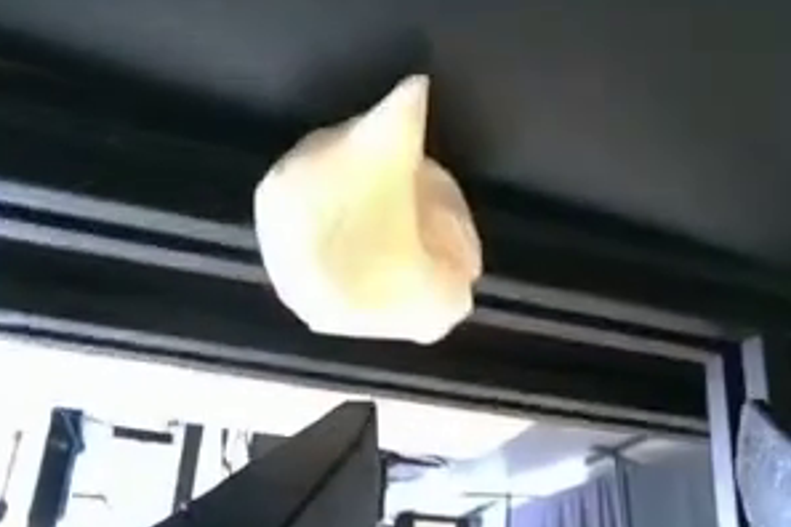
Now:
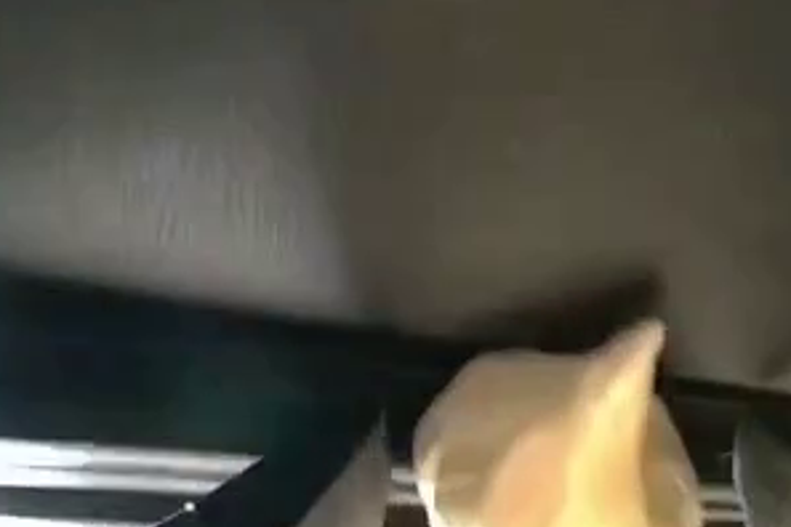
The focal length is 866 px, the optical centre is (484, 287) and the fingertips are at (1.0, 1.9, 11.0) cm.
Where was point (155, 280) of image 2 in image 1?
[53, 31]
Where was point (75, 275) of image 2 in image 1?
out of view
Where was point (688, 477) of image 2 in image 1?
[469, 235]
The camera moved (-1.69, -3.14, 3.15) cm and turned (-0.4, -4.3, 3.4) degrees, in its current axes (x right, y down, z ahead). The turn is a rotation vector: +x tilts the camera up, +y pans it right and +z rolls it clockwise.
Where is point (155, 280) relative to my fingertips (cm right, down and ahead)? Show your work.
Same point in image 1: (53, 31)
Lens distortion: small
With the camera's turn undone = (53, 31) rotated by (0.4, 4.3, -3.4) degrees = (117, 57)
Shift in y = 57 - 280 = -223 px
Pixels from centre = 57 - 287 = -230 px
Depth = (focal length * move down - pixels from centre * move ahead) / shift = (866 * (-3.14) - (-230) * 3.15) / (-223) = (-2719.24 - (-724.5)) / (-223) = -1994.74 / (-223) = 8.9 cm
Right of the camera = (x - centre x) * depth / focal length = (155 - 484) * 8.9 / 866 = -3.4 cm
Down from the camera = (y - centre y) * depth / focal length = (280 - 287) * 8.9 / 866 = -0.1 cm
From the fingertips = (right, down, depth) - fingertips = (-3.4, -0.1, 8.9) - (1.0, 1.9, 11.0) = (-4.4, -2.0, -2.1) cm
If I closed now, would that point be between the fingertips? no
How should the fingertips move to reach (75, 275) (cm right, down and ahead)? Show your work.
Same point in image 1: out of view, so can't triangulate
Depth: about 9.2 cm
Right of the camera = (x - centre x) * depth / focal length = (75 - 484) * 9.2 / 866 = -4.3 cm
Down from the camera = (y - centre y) * depth / focal length = (275 - 287) * 9.2 / 866 = -0.1 cm
From the fingertips = (right, down, depth) - fingertips = (-4.3, -0.1, 9.2) - (1.0, 1.9, 11.0) = (-5.3, -2.0, -1.8) cm
If I closed now, would that point be between the fingertips? no
